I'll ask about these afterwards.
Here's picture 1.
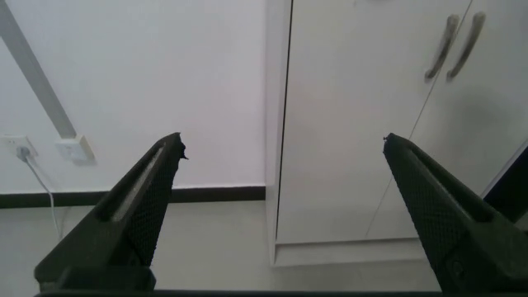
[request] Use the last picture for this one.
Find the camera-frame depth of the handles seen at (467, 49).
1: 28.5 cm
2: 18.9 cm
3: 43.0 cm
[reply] 3
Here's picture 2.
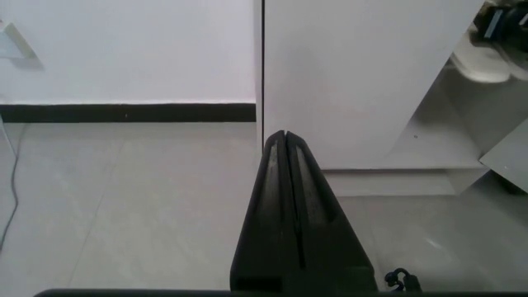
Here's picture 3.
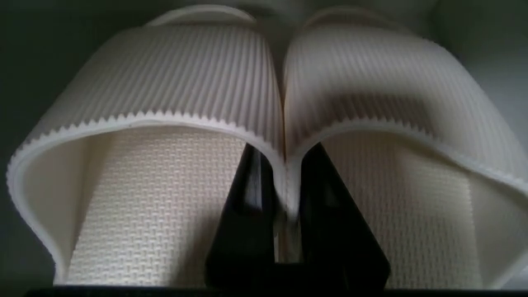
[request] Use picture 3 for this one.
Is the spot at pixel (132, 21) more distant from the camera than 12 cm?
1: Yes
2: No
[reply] 1
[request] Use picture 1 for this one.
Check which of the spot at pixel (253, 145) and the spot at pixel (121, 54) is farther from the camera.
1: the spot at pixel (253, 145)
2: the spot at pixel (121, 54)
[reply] 1
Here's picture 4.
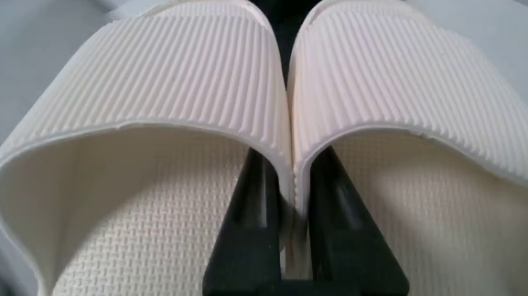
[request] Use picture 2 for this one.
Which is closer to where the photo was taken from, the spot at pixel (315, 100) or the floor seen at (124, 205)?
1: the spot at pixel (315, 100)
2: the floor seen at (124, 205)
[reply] 1
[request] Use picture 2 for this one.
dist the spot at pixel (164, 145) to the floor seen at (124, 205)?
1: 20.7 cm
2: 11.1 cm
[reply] 1
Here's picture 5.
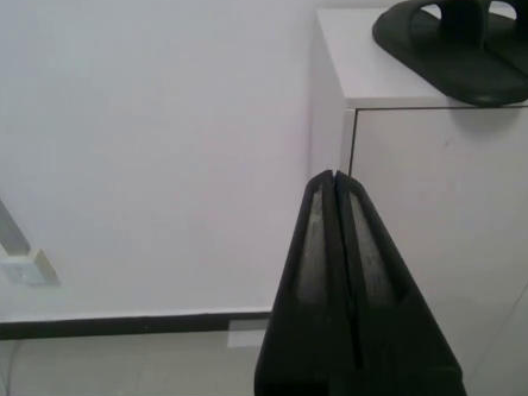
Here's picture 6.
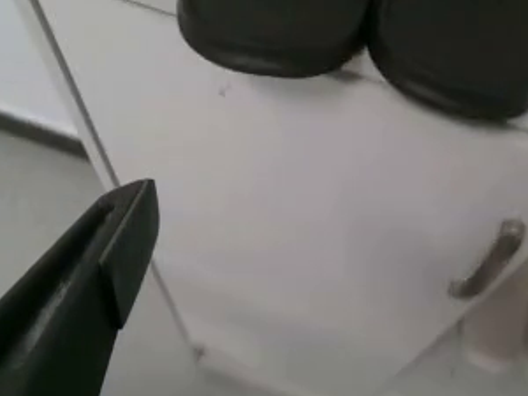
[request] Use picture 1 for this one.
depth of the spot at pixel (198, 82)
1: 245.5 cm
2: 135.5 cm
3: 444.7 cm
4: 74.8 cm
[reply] 4
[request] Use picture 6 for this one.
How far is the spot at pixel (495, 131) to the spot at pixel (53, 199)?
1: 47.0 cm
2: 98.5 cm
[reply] 2
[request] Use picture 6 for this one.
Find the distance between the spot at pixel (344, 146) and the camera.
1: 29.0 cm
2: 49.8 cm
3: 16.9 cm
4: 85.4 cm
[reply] 1
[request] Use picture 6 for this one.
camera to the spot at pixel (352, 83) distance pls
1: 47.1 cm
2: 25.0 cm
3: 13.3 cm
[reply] 2
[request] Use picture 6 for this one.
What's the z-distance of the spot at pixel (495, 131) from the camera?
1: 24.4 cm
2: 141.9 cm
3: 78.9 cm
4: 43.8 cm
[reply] 1
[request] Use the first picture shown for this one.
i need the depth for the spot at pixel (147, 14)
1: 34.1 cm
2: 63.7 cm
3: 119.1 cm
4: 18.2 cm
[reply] 2
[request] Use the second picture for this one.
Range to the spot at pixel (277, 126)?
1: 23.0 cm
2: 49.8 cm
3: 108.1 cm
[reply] 2
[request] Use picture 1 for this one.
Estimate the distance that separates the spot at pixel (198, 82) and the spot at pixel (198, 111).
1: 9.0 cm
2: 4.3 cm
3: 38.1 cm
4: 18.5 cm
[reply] 1
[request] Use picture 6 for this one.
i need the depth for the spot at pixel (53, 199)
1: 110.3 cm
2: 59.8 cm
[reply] 1
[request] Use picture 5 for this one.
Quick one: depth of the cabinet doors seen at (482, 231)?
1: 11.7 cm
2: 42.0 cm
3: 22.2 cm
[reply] 2
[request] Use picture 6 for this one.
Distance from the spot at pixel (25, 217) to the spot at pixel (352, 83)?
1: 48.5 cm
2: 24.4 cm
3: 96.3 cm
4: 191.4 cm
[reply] 3
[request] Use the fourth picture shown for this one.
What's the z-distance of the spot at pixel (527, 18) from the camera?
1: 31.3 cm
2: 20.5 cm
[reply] 1
